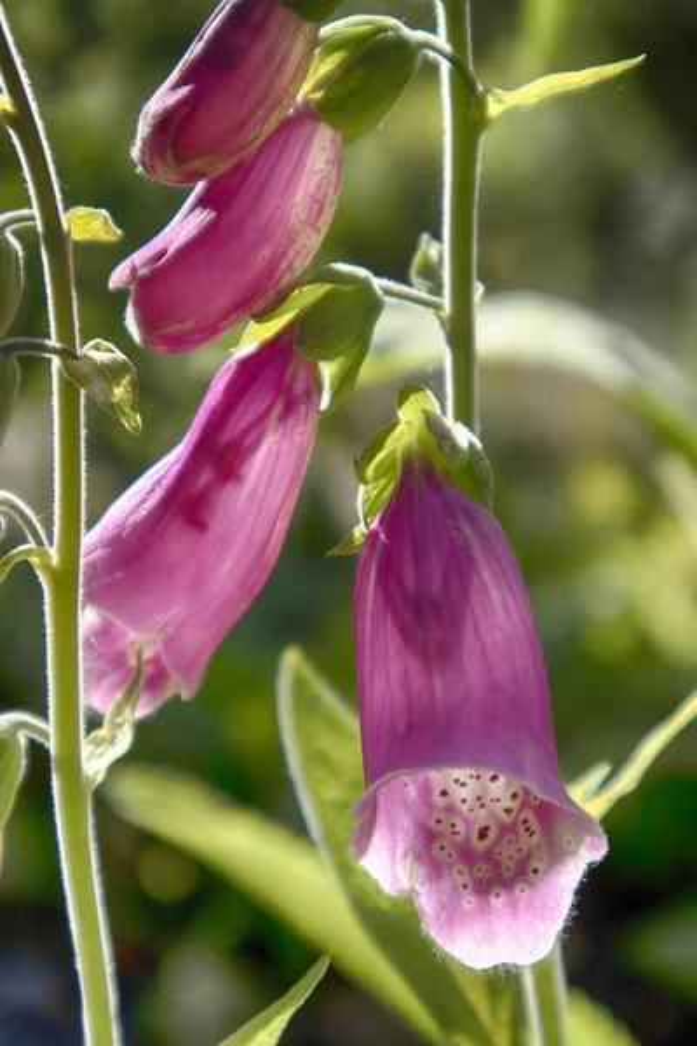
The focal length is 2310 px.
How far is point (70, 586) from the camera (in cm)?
20.3
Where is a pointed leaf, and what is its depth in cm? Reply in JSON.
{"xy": [265, 874], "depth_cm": 28.1}
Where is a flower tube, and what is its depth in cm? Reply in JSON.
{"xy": [459, 733], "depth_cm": 20.0}
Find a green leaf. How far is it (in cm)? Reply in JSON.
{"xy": [331, 830], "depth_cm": 25.1}
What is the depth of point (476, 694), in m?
0.20
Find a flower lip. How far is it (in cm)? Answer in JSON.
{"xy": [478, 858], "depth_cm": 20.9}
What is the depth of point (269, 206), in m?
0.21
